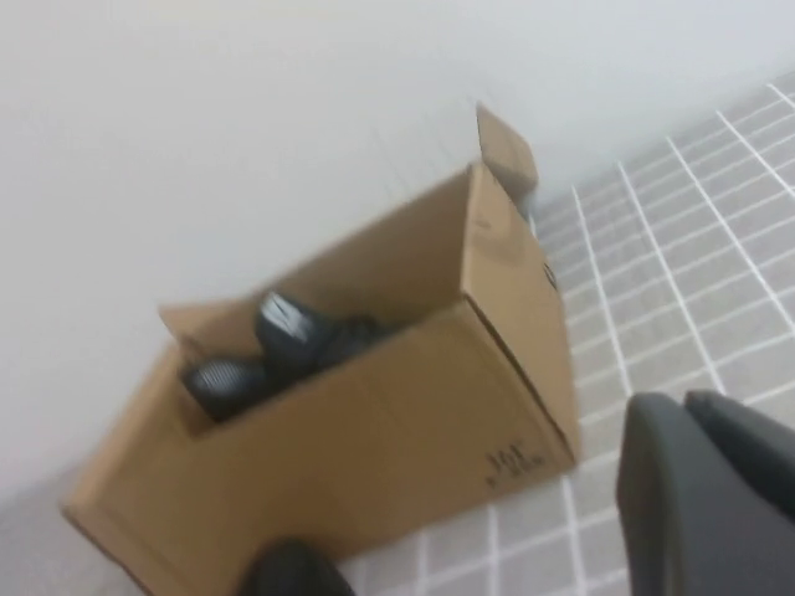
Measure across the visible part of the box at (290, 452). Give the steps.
True span ~ 36.7 cm
Endpoints: (113, 558), (559, 294)
Apparent span = sqrt((559 - 113)**2 + (558 - 294)**2) = 518 px
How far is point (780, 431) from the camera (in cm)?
9.9
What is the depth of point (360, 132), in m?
0.75
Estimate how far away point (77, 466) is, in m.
0.98
